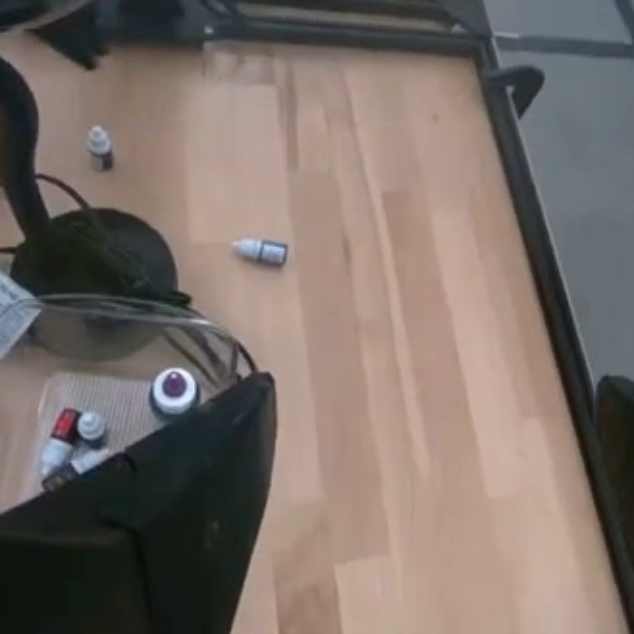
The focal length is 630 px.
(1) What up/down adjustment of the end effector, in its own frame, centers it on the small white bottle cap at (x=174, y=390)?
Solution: down by 13.5cm
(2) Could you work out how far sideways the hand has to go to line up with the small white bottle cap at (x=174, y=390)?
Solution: left by 14.1cm
